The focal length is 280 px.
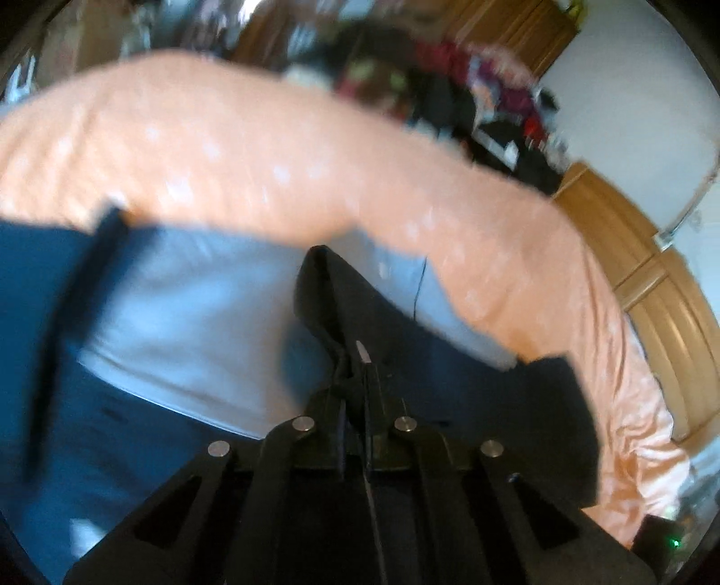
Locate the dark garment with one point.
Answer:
[329, 288]

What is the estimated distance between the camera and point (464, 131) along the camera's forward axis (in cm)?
110.1

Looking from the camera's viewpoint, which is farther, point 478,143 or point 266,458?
point 478,143

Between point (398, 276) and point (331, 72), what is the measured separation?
133.5 cm

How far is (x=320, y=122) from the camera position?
551 mm

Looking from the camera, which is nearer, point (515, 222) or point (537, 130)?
point (515, 222)

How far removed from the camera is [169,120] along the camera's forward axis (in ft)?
0.95

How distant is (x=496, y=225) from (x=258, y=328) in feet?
2.25

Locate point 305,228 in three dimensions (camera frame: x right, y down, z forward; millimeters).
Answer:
(-58, -80, 294)

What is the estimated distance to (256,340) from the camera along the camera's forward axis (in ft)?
0.59

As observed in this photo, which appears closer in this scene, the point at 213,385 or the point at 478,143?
the point at 213,385

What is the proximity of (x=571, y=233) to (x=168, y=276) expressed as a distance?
1.13 metres

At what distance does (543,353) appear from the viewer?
402mm

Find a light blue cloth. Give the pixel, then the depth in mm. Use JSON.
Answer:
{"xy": [189, 306], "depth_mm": 168}

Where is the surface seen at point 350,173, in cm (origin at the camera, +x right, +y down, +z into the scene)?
(-1.4, -21.7, 43.6)

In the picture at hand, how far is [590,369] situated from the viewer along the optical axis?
18.07 inches

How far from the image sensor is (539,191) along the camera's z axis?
3.437 feet

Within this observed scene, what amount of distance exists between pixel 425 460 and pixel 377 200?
0.41 meters

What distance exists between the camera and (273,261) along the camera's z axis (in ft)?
0.78
